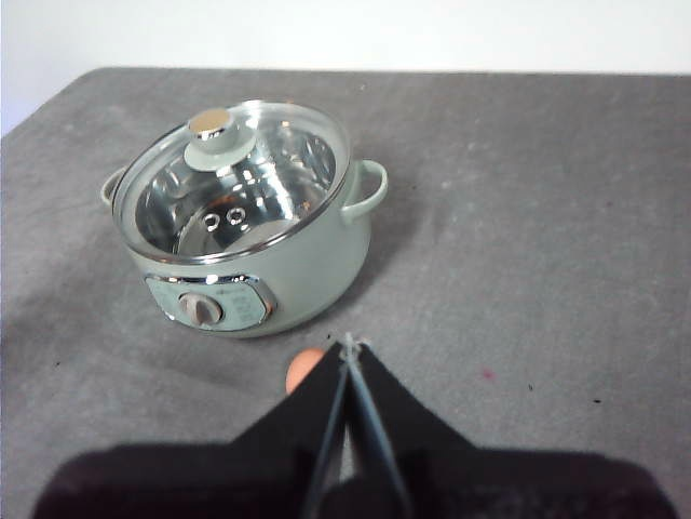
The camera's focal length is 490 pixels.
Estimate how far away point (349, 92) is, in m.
0.80
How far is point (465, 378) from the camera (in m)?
0.44
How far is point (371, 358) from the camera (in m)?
0.12
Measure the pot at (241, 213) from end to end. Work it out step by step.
Physical size ≈ 21.6 cm
Endpoints: (145, 280), (350, 159)
Apparent size = √((350 − 145)² + (280 − 159)²) = 238 px
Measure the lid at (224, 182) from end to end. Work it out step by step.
Physical size ≈ 23.4 cm
Endpoints: (113, 209), (348, 152)
Apparent size = √((348 − 113)² + (209 − 152)²) = 242 px
